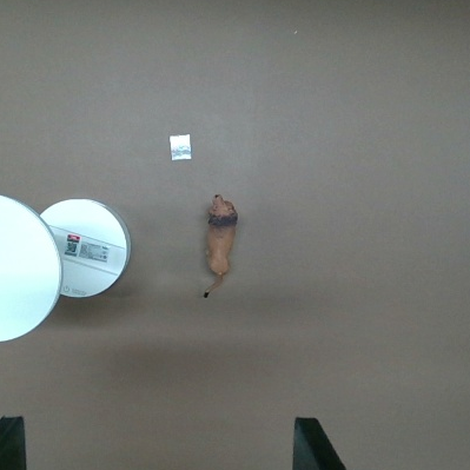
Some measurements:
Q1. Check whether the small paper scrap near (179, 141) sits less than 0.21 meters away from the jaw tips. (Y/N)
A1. N

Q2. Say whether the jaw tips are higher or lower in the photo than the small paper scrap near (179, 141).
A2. lower

